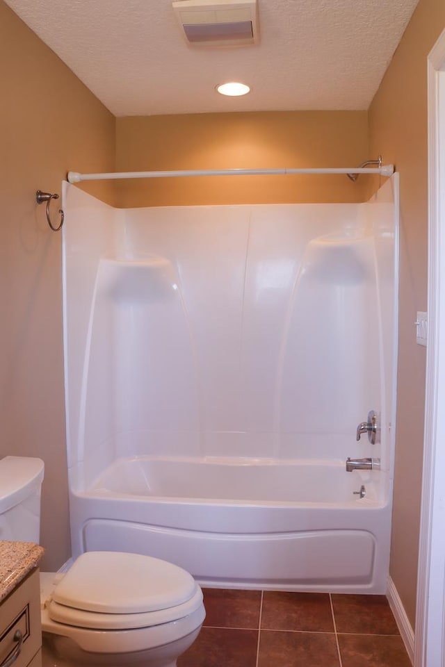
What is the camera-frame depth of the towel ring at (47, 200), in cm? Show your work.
Opposite edges: (38, 189), (60, 231)
Actual span across the line of sight: about 19.5 cm
Apparent span = sqrt((60 - 38)^2 + (231 - 189)^2) = 47 px
Focal length: about 530 px
Depth = focal length * actual span / apparent span = 530 * 19.5 / 47 = 219.9 cm
